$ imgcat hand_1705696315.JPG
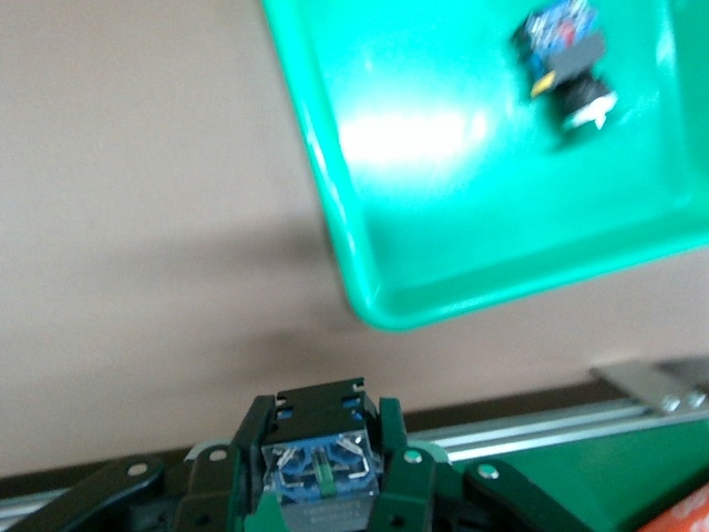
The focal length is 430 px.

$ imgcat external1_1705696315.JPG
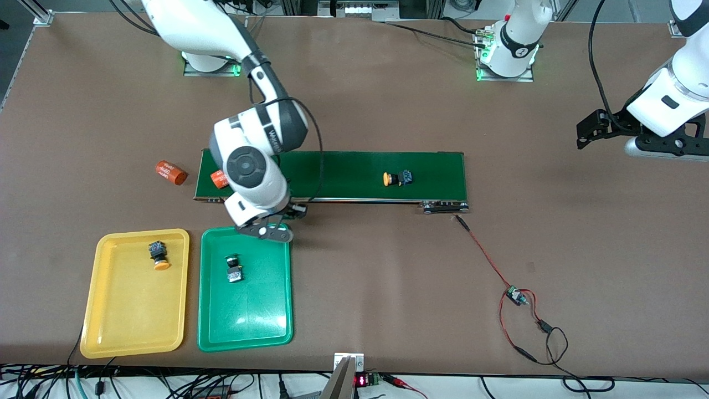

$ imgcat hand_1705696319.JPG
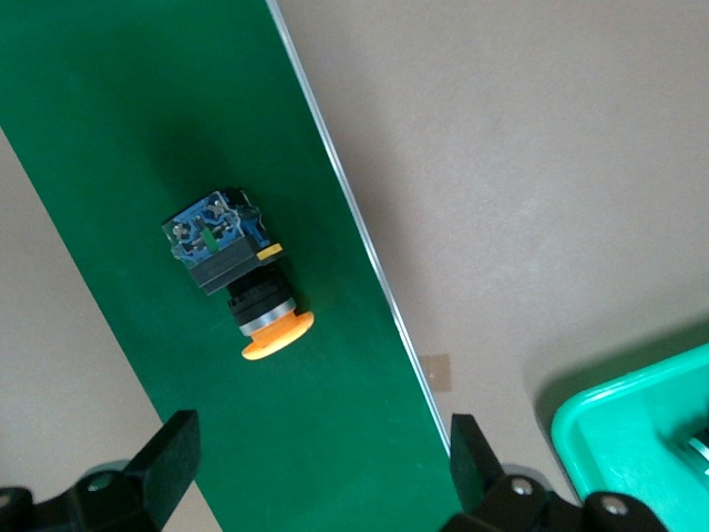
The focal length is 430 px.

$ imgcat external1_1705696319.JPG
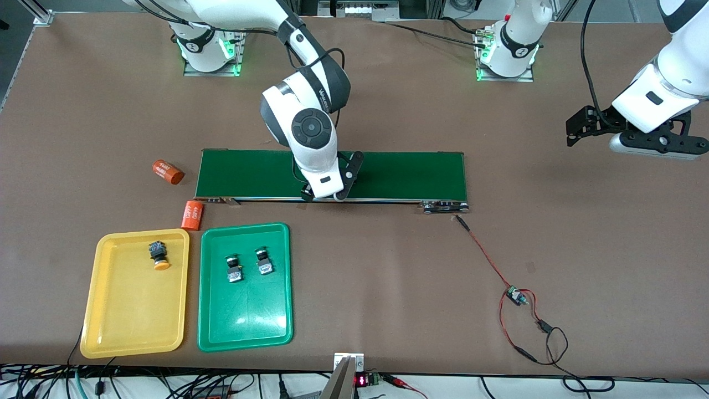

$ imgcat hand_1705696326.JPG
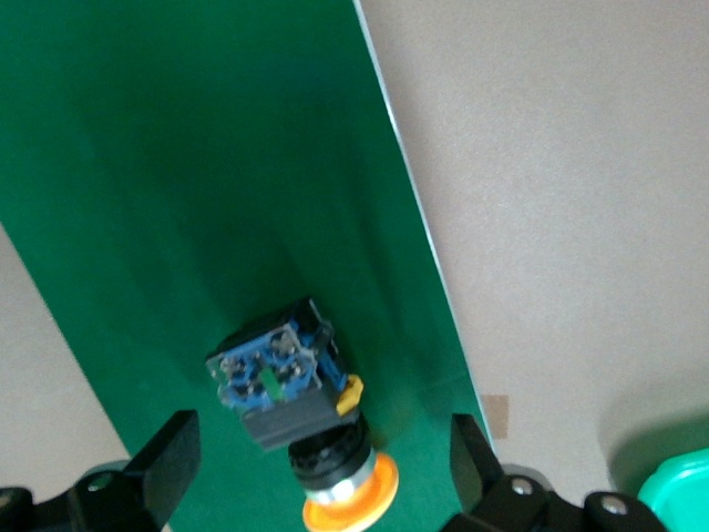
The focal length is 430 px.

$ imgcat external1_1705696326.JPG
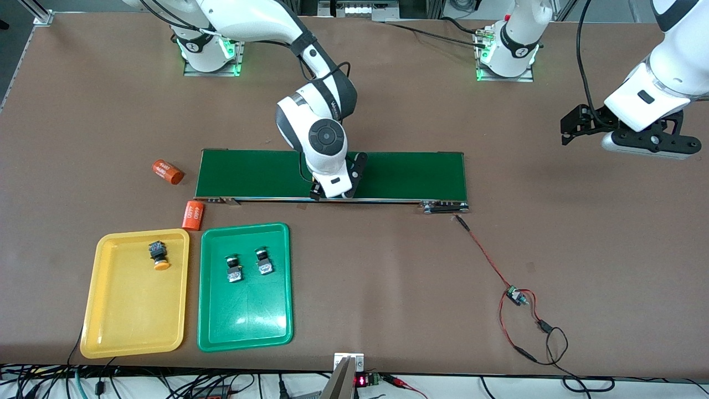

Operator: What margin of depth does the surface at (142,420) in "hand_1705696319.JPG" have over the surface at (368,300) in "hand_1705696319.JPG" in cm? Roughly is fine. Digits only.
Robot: 11
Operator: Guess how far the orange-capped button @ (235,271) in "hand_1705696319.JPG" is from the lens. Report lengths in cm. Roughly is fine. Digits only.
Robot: 19
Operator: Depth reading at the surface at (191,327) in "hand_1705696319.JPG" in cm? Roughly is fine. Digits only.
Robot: 23
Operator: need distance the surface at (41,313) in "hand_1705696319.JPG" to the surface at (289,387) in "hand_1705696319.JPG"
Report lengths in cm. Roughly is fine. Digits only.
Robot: 22
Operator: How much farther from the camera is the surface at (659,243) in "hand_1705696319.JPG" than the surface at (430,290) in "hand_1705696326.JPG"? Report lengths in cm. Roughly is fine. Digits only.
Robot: 11
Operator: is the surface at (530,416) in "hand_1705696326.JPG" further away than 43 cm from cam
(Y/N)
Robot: N
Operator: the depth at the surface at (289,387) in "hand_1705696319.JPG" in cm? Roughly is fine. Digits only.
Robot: 23
